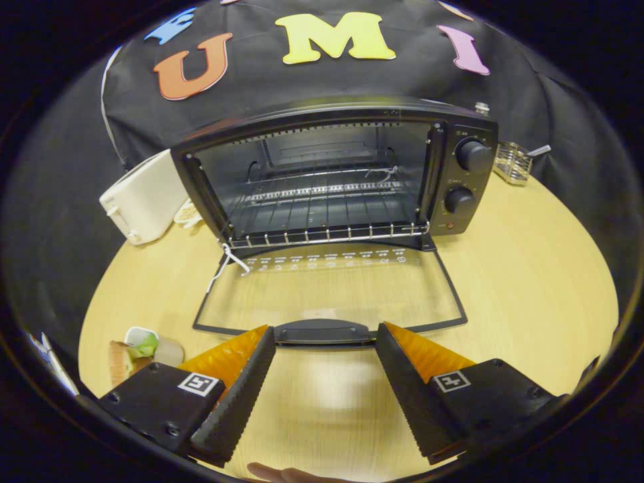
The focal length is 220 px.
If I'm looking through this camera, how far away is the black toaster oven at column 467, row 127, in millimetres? About 138 mm
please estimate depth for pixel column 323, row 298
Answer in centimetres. About 23.1 cm
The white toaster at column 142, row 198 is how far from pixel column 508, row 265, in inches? About 24.6 in
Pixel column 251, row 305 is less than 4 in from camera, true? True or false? False
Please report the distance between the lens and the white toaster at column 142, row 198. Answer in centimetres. About 30.8 cm
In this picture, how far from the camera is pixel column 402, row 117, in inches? About 5.8 in
